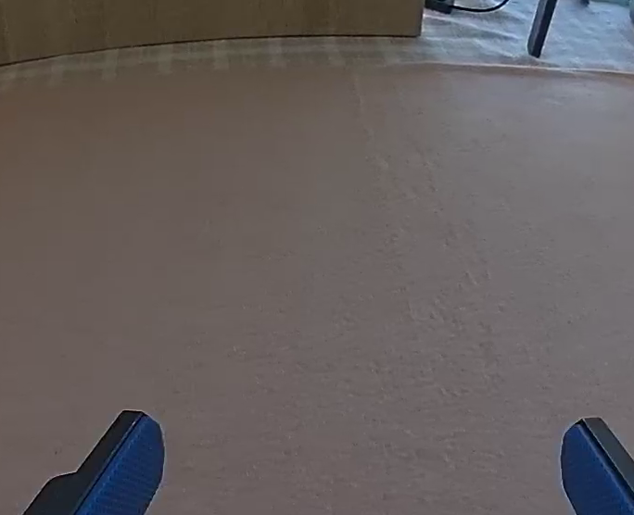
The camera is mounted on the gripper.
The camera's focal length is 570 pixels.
- camera to the spot at pixel [402, 180] distance pls
A. 0.133 meters B. 0.222 meters C. 0.371 meters
- C.
- How far does the camera sit from the spot at pixel [259, 436]?
A. 0.259 meters B. 0.148 meters
- A.
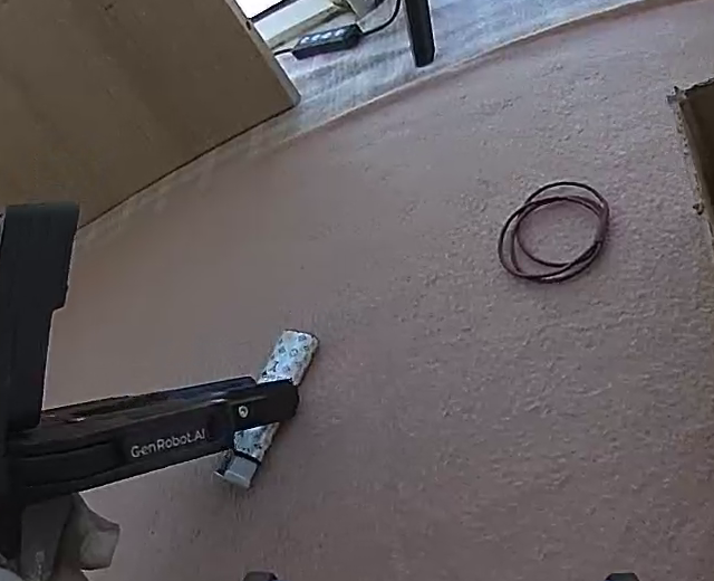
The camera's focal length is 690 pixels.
- camera to the spot at pixel [96, 74] distance pls
A. 0.884 meters B. 0.528 meters
- B.
- How far does the camera sit from the spot at pixel [537, 486]?
A. 0.237 meters B. 0.150 meters C. 0.374 meters D. 0.591 meters
- A.
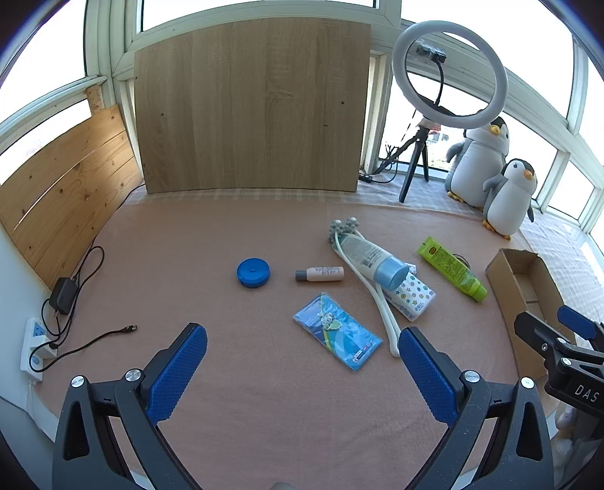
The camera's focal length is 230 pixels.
- camera to the spot at pixel [357, 352] distance pls
A. 0.171 meters B. 0.654 meters C. 0.268 meters D. 0.418 meters
- C.
- How far does the camera sit from the spot at pixel [243, 109]?
A. 0.410 meters B. 0.205 meters C. 0.820 meters
- A.
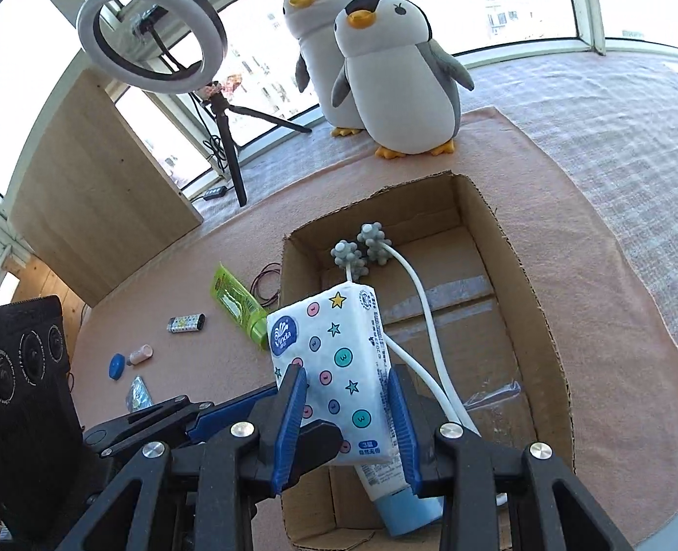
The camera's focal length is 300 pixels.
- camera to the spot at pixel [410, 337] distance pls
A. 0.233 meters B. 0.498 meters C. 1.062 meters D. 0.109 meters
- A.
- How far does the camera sit from the spot at pixel [560, 435]?
A. 0.062 meters B. 0.112 meters C. 0.203 meters
- B.
